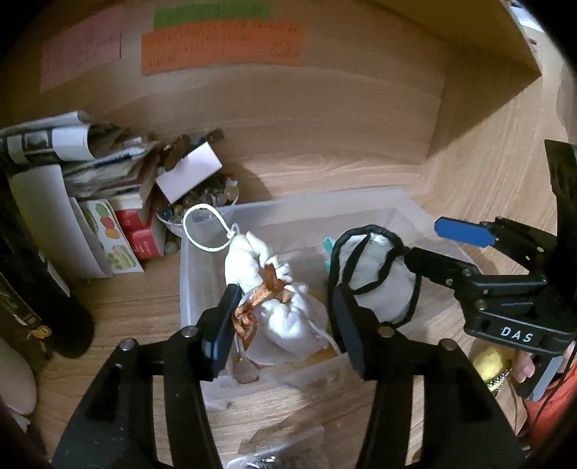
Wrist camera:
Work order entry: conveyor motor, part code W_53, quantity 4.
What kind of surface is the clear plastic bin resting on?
It is resting on a wooden surface with a visible grain.

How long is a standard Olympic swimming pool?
A standard Olympic swimming pool is 50 metres long.

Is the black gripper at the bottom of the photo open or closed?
It is open

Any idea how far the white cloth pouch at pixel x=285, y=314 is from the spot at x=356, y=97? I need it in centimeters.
~32.9cm

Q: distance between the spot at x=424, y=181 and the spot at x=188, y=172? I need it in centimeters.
~47.3cm

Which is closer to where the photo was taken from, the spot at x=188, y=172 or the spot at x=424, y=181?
The spot at x=188, y=172

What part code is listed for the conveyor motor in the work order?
The part code listed is W_53.

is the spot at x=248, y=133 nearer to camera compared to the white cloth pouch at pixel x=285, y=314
Nope

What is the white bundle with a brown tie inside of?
A clear plastic bin

